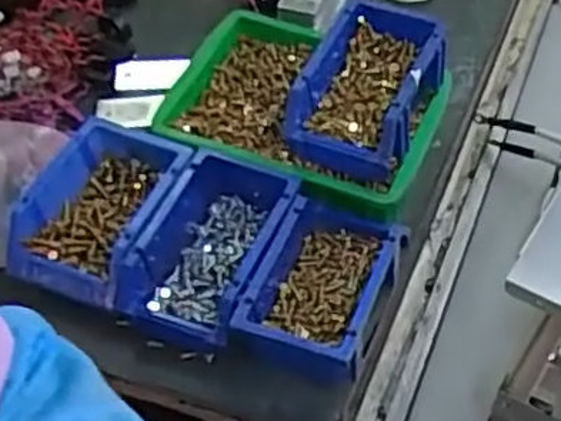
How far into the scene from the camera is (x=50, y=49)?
36.31 inches

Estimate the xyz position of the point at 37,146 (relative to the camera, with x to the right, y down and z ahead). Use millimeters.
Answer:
(-213, -58, 832)

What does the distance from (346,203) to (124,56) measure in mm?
318

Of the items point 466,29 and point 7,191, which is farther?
point 466,29

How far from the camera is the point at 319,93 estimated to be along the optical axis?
0.782 m

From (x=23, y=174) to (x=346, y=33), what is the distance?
1.037ft

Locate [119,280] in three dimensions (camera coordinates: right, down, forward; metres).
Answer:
(-0.129, 0.059, 0.749)

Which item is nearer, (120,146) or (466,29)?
(120,146)

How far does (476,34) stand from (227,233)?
0.376 meters

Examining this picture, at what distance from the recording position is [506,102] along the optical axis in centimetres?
94.1

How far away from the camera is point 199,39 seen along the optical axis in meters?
0.935

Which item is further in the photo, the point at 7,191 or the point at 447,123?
the point at 447,123

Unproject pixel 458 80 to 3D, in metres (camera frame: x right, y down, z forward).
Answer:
(0.202, -0.148, 0.935)

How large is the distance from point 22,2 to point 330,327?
0.496m

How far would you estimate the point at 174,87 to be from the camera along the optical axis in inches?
35.74

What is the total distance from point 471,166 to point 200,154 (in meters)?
0.284

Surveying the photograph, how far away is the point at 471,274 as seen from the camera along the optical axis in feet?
2.633

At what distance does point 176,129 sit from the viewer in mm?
817

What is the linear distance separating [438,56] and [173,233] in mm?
291

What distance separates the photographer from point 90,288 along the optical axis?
2.495 ft

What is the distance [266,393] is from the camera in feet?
2.394
